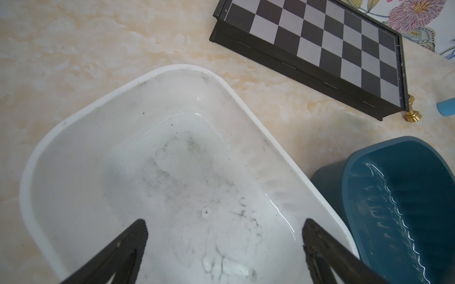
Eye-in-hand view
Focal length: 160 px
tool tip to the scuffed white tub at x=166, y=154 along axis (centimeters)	9.2
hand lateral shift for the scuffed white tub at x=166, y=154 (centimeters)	6.7 to the left
